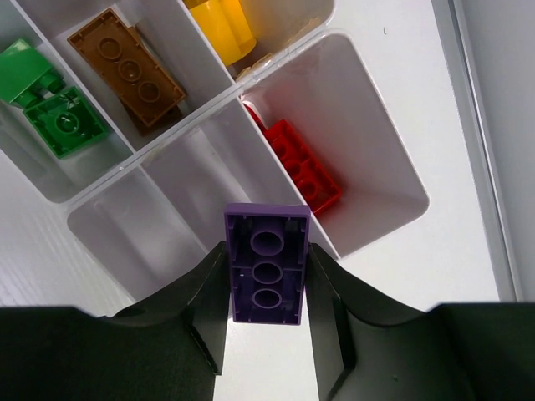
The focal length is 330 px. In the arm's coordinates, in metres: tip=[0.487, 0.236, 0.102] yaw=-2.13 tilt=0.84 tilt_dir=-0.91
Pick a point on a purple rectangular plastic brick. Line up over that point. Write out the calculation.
Purple rectangular plastic brick: at (266, 234)
Going straight down, the gripper lands at: (267, 252)
Offset right in the image ≈ -0.007 m
Offset up in the image ≈ 0.011 m
Image right, in the arm's axes = (cos(yaw), sin(yaw)) = (cos(-2.13), sin(-2.13)) = (-0.531, -0.848)
Image up, in the arm's axes = (-sin(yaw), cos(yaw)) = (0.848, -0.531)
Move = offset right × image right + offset up × image up = -0.007 × (-0.531, -0.848) + 0.011 × (0.848, -0.531) = (0.013, 0.000) m
Target = tip + move = (0.487, 0.236) + (0.013, 0.000) = (0.500, 0.236) m
Length of the move = √(0.013² + 0.000²) = 0.013 m
Lined up before the move (within 0.02 m)? 0.013 < 0.02, so yes
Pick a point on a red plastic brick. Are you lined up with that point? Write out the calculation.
Red plastic brick: at (318, 188)
Going straight down, the gripper lands at: (267, 252)
Offset right in the image ≈ 0.053 m
Offset up in the image ≈ 0.027 m
Image right, in the arm's axes = (cos(yaw), sin(yaw)) = (cos(-2.13), sin(-2.13)) = (-0.531, -0.848)
Image up, in the arm's axes = (-sin(yaw), cos(yaw)) = (0.848, -0.531)
Move = offset right × image right + offset up × image up = 0.053 × (-0.531, -0.848) + 0.027 × (0.848, -0.531) = (-0.005, -0.059) m
Target = tip + move = (0.487, 0.236) + (-0.005, -0.059) = (0.482, 0.177) m
Length of the move = √((-0.005)² + (-0.059)²) = 0.059 m
Lined up (within 0.02 m)? 0.059 ≥ 0.02, so no
